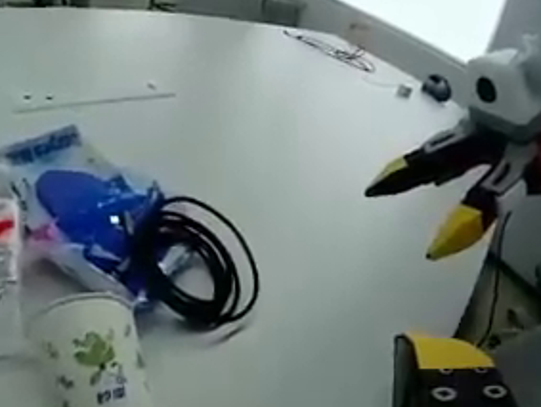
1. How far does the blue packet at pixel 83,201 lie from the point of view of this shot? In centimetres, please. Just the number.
35.9
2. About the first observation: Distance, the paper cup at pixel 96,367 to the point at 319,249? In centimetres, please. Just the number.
31.2
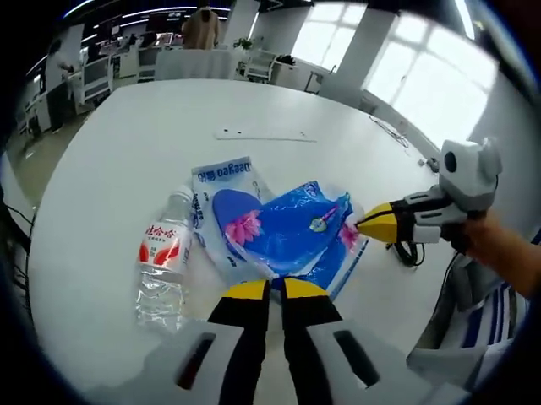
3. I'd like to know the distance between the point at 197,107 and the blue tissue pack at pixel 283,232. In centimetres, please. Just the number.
49.8
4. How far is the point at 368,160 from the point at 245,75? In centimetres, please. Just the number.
288.9
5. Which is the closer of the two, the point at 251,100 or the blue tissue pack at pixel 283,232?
blue tissue pack at pixel 283,232
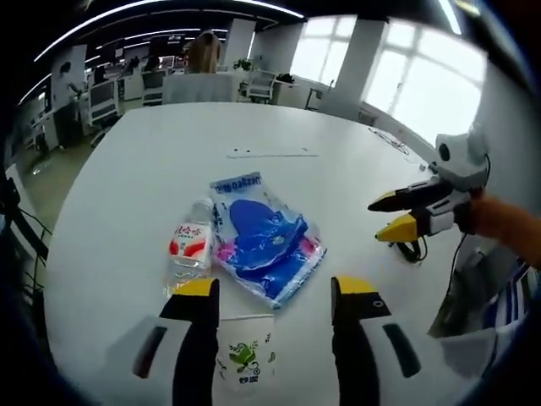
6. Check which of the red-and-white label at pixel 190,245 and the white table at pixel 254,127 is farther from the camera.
white table
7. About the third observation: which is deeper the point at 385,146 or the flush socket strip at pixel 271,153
point at 385,146
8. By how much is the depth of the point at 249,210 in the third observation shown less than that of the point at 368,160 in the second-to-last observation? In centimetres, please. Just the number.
26.1
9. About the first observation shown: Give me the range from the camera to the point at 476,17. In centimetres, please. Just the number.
206.6
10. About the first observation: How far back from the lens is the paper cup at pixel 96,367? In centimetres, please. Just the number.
19.5
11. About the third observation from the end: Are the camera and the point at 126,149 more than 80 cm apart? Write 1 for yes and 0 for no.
0
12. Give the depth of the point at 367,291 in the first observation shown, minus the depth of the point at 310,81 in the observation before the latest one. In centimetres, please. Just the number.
-214.9
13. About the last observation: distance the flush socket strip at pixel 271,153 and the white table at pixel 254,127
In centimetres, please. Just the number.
20.3
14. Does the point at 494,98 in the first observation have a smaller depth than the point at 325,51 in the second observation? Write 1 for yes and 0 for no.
1
